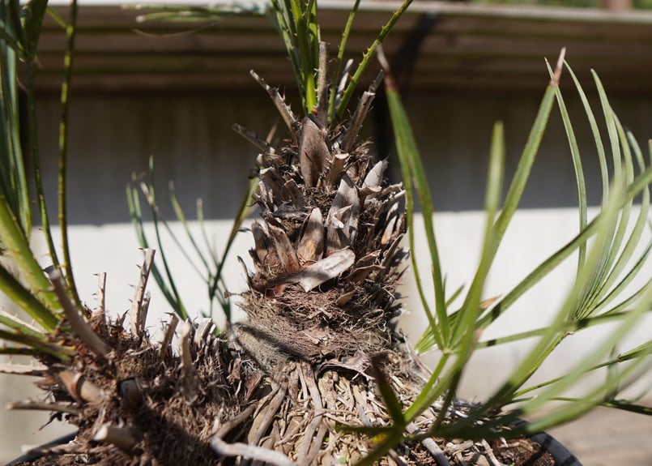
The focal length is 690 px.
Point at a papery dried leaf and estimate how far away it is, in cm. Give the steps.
Pixel: (343, 216)
Edges: (335, 250), (350, 178)
Size in the image = √((350 - 335)² + (250 - 178)²) = 74 px
Real size ≈ 6.0 cm
Distance = focal length × real size / size in the image = 690 × 6.0 / 74 = 55.9 cm
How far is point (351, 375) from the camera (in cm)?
57.4
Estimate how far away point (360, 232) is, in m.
0.588
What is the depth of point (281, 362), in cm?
57.5
